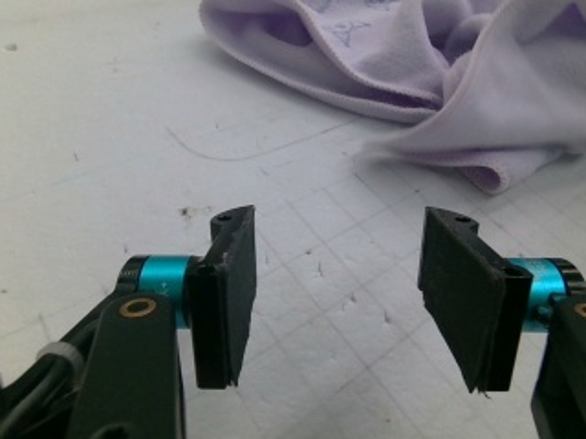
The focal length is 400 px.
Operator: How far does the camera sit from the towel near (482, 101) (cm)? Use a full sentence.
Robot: The distance between the lens and the towel near (482, 101) is 17.8 cm.
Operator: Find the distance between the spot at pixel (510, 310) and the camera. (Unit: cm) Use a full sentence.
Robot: The spot at pixel (510, 310) is at a depth of 7.0 cm.
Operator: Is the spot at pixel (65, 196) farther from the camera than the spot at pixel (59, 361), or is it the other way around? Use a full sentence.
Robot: Comparing the spot at pixel (65, 196) with the spot at pixel (59, 361), the object at greater depth is the spot at pixel (65, 196).
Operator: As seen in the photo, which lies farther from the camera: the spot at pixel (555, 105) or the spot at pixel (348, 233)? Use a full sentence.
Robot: Comparing the spot at pixel (555, 105) with the spot at pixel (348, 233), the object at greater depth is the spot at pixel (555, 105).
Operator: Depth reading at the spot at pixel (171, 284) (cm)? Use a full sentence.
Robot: The camera is separated from the spot at pixel (171, 284) by 7.9 cm.
